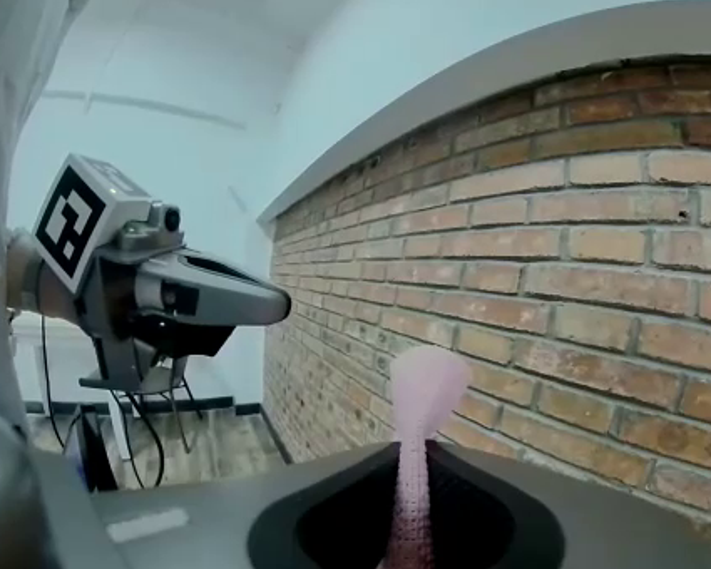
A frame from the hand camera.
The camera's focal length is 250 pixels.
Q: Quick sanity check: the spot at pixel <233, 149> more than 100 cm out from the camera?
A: yes
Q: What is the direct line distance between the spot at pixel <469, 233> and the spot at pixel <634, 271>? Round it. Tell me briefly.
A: Around 29 cm.
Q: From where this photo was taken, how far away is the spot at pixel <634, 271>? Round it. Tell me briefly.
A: I'd estimate 20 cm.
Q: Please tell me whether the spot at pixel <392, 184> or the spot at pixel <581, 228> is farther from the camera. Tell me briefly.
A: The spot at pixel <392, 184>, it's more distant.
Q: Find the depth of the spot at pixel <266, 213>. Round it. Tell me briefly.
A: Roughly 161 cm.
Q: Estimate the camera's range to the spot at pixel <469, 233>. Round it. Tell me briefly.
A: About 44 cm from the camera.
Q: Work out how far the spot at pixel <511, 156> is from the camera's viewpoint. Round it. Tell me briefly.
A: About 38 cm.
